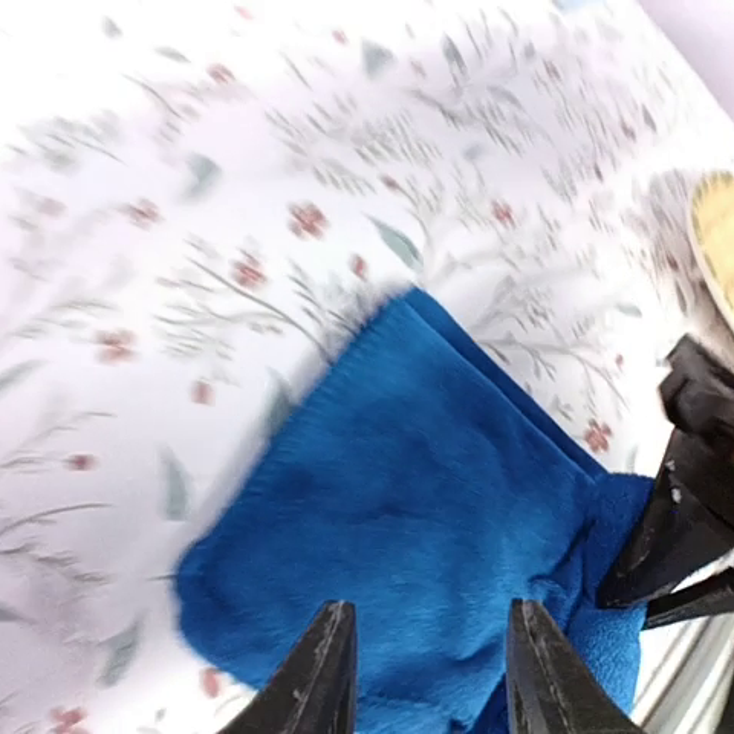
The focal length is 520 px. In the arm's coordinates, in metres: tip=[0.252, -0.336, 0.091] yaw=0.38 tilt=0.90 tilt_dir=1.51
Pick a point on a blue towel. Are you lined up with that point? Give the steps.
Blue towel: at (421, 496)
Spot straight below the gripper: (324, 586)
Offset right in the image ≈ 0.035 m
Offset up in the image ≈ 0.032 m
Image right, in the arm's axes = (cos(yaw), sin(yaw)) = (cos(0.38), sin(0.38)) = (0.929, 0.371)
Image up, in the arm's axes = (-sin(yaw), cos(yaw)) = (-0.371, 0.929)
Move = offset right × image right + offset up × image up = 0.035 × (0.929, 0.371) + 0.032 × (-0.371, 0.929) = (0.021, 0.043) m
Target = tip + move = (0.252, -0.336) + (0.021, 0.043) = (0.273, -0.293) m
Distance to move = √(0.021² + 0.043²) = 0.048 m
Lined up (within 0.02 m)? 0.048 ≥ 0.02, so no
